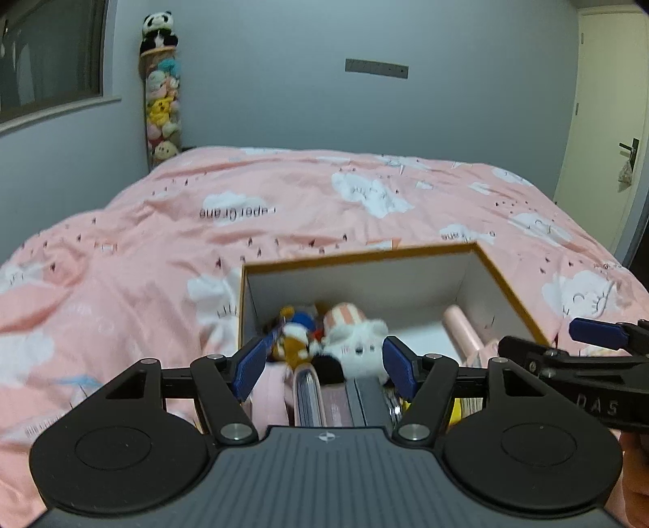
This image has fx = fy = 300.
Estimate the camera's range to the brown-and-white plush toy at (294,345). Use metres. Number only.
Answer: 0.312
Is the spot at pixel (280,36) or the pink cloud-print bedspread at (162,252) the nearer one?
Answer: pink cloud-print bedspread at (162,252)
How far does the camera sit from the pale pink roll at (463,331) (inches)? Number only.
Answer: 14.6
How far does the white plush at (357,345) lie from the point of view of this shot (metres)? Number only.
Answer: 0.321
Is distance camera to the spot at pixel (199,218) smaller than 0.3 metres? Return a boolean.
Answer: False
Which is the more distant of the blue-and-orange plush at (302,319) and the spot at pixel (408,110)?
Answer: spot at pixel (408,110)
